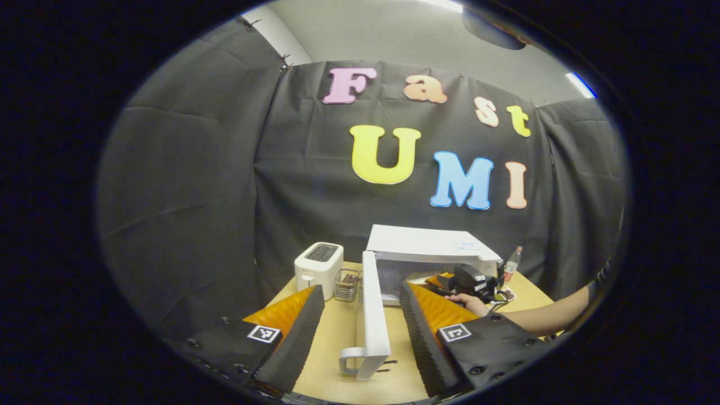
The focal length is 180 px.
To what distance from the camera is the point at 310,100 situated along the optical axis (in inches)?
31.86

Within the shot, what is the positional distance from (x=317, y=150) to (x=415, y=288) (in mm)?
839

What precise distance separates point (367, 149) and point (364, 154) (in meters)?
0.03

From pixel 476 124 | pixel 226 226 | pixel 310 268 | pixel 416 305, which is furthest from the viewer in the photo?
pixel 476 124

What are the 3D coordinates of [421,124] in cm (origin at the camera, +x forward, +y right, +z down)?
(81.2, 31.5, -48.3)

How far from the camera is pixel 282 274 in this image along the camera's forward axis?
86.1 centimetres

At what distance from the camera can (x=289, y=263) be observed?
86.3 cm

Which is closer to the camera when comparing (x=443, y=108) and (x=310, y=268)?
(x=310, y=268)

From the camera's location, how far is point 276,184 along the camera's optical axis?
2.651 feet

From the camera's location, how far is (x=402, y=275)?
0.60 m

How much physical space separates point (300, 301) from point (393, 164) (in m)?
0.82

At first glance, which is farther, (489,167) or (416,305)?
(489,167)

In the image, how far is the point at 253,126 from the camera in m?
0.69

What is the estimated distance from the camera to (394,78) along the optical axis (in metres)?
0.78

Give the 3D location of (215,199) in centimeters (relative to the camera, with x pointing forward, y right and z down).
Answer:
(56.7, -60.9, -3.0)

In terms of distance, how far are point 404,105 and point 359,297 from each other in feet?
3.41

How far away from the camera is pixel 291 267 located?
86.5 centimetres

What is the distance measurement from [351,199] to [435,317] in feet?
2.54

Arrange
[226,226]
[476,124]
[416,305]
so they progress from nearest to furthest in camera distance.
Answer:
1. [416,305]
2. [226,226]
3. [476,124]

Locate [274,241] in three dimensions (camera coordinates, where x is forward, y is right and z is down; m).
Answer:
(0.848, -0.455, 0.210)

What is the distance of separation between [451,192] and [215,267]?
120.4 cm

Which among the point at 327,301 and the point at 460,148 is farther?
the point at 460,148

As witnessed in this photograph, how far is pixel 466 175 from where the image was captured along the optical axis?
0.81m
